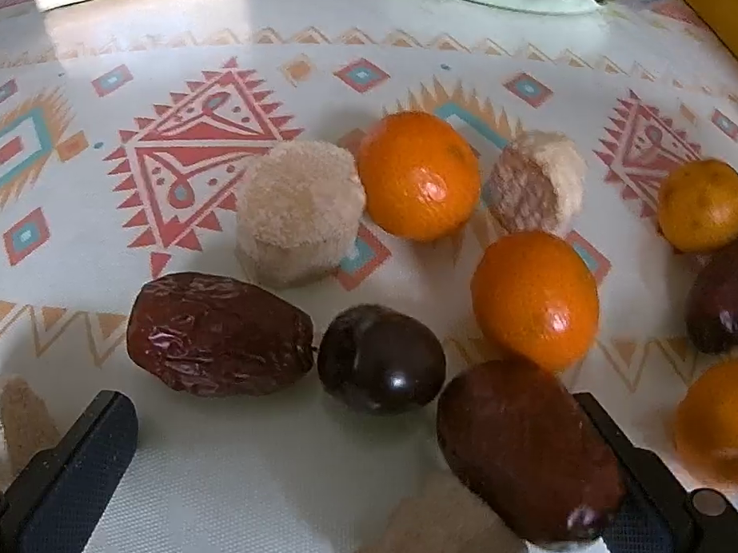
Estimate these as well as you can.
| true width of the wrinkled date @ (204, 333) | 2.7 centimeters |
| the wrinkled date @ (204, 333)–the orange @ (532, 286) distance | 7.1 centimeters |
